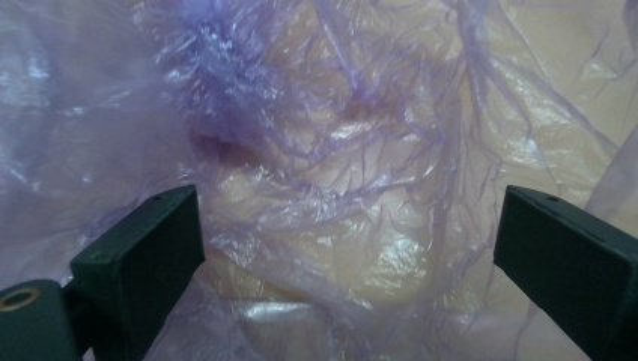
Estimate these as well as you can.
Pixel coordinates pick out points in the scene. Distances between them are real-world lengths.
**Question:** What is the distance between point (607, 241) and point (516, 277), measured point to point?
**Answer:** approximately 2.8 centimeters

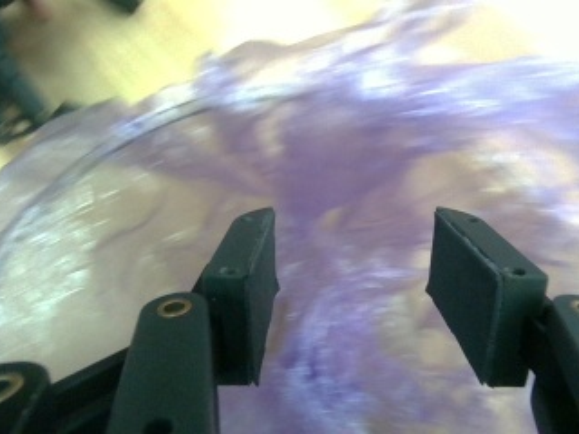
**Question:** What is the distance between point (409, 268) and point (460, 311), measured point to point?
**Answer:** approximately 14.3 centimeters

